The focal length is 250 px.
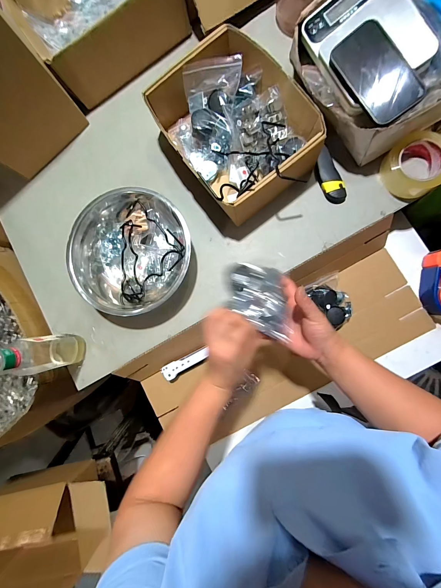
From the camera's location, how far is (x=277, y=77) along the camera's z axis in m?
0.477

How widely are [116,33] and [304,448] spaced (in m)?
0.810

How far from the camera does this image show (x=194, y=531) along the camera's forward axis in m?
0.241

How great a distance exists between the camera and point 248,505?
0.244m

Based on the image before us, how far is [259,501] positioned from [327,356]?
0.214 metres

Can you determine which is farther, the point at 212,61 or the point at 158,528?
the point at 212,61

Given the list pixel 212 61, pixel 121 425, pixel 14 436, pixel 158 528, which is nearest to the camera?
pixel 158 528

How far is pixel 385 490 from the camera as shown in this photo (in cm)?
20.8

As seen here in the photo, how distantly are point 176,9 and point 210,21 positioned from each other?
0.078 m

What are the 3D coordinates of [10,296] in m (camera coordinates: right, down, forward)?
(-0.470, 0.006, 0.564)

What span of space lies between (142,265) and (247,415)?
1.405 feet

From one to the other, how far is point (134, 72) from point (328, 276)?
2.181ft

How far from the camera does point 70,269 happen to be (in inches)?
20.37

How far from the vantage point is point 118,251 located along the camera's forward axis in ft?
1.799

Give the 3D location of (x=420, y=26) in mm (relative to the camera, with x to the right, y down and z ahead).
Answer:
(330, -442, 416)

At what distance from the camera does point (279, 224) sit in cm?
54.0

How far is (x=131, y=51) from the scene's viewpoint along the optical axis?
1.847ft

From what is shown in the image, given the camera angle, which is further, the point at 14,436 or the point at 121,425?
the point at 121,425

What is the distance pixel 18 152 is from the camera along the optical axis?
0.561 metres

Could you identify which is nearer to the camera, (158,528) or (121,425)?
(158,528)

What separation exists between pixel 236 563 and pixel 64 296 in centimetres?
57.3

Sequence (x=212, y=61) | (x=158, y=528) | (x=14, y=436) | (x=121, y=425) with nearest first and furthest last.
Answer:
(x=158, y=528) < (x=212, y=61) < (x=14, y=436) < (x=121, y=425)

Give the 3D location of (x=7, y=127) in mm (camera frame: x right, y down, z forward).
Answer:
(-442, -344, 522)
